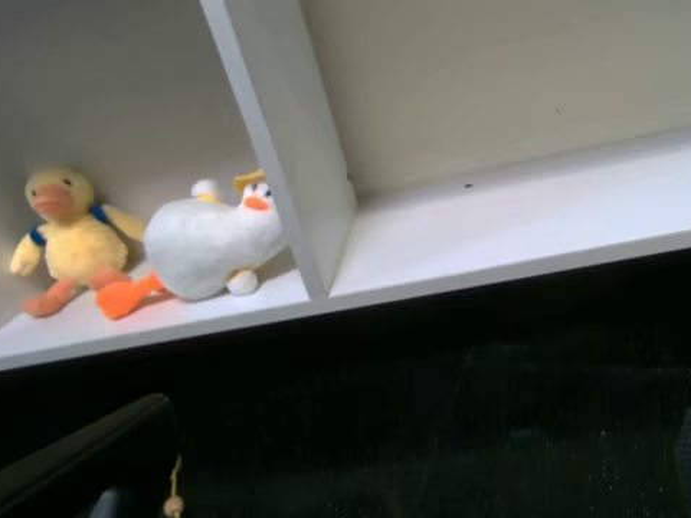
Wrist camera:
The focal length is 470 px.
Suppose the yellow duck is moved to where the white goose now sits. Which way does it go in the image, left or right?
Right
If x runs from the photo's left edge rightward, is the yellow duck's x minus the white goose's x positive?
No
